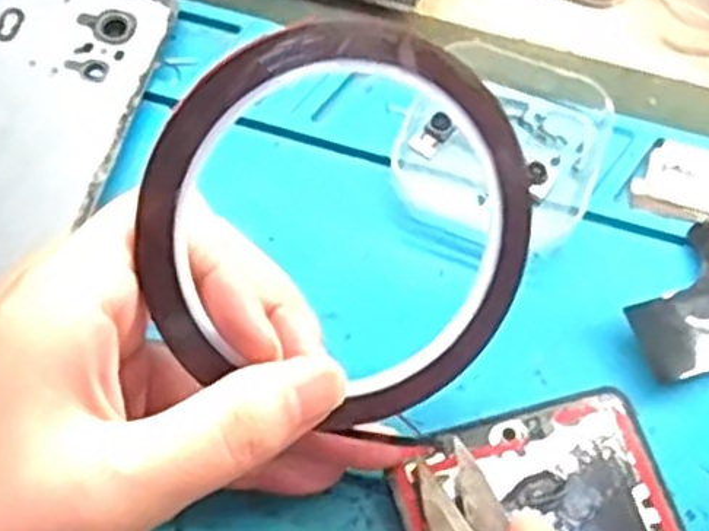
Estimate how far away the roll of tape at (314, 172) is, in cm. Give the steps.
Endpoints: (340, 15), (340, 431)
Actual size ≈ 10.1 cm
Apparent size = 431 - 15 = 416 px
Focal length ≈ 980 px
Depth = focal length * actual size / apparent size = 980 * 10.1 / 416 = 23.8 cm
